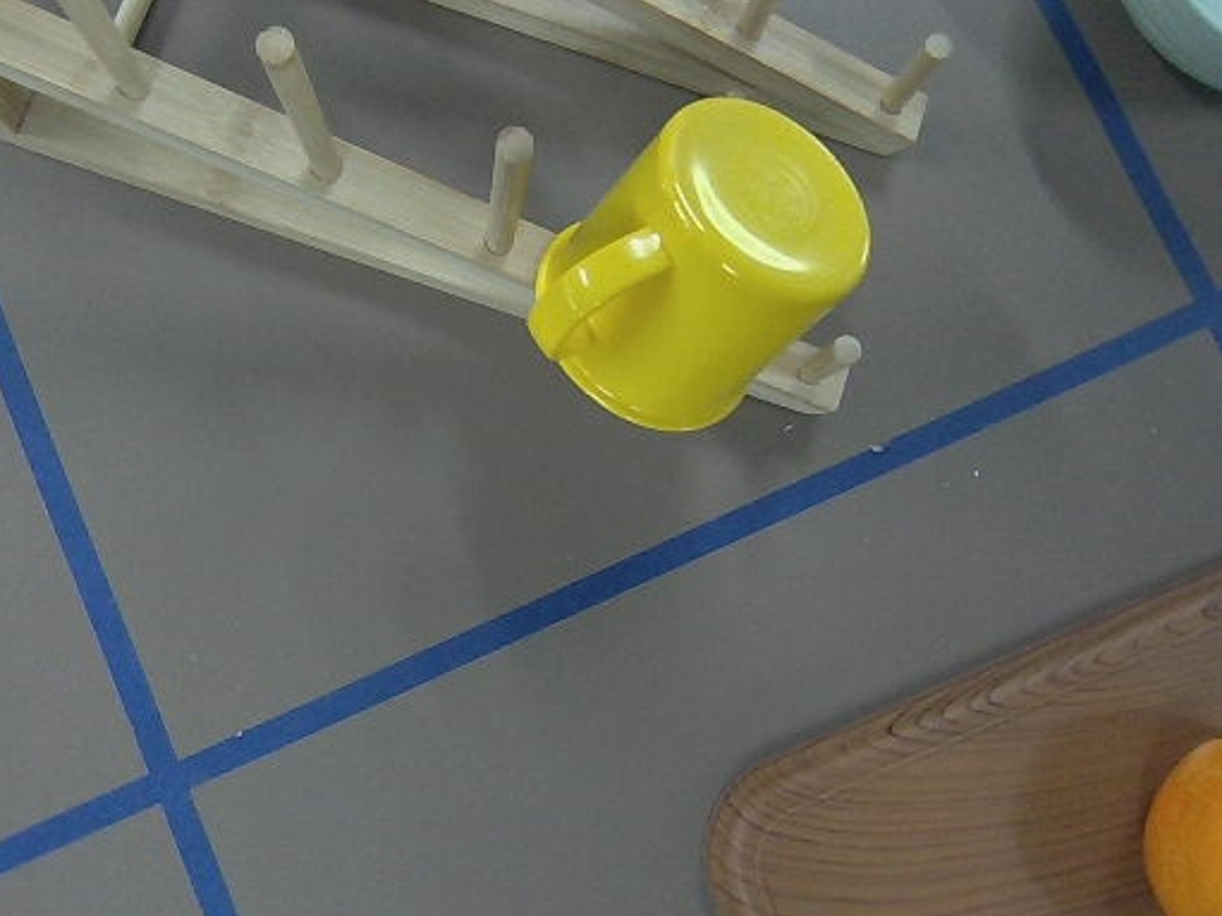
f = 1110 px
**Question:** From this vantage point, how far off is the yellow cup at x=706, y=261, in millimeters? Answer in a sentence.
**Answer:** In camera coordinates, the yellow cup at x=706, y=261 has a depth of 278 mm.

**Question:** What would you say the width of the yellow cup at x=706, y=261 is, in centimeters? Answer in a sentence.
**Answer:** The width across the yellow cup at x=706, y=261 works out to 6.5 cm.

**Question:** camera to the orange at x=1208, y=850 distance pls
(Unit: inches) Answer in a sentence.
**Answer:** The depth of the orange at x=1208, y=850 is 12.5 in.

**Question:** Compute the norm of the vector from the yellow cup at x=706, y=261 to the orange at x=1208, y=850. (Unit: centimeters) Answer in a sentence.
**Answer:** The distance separating the yellow cup at x=706, y=261 and the orange at x=1208, y=850 is roughly 22.8 cm.

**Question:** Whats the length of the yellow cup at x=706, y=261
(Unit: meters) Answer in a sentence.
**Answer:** Along its longest axis, the yellow cup at x=706, y=261 measures 0.095 m.

